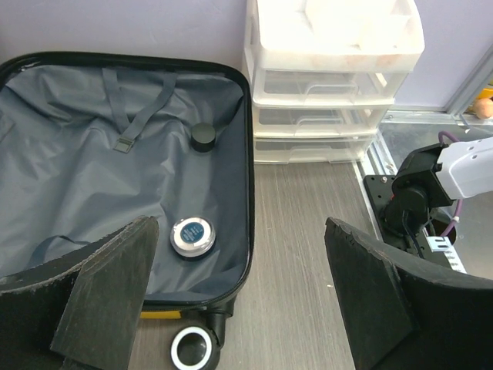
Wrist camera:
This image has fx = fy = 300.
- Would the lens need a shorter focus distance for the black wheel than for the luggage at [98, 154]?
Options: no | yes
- yes
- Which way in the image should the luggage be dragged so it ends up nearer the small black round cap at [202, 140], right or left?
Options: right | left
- right
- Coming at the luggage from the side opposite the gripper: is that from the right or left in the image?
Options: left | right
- left
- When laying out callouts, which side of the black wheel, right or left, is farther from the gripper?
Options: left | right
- left
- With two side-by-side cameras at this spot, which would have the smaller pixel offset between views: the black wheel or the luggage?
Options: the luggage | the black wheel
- the luggage
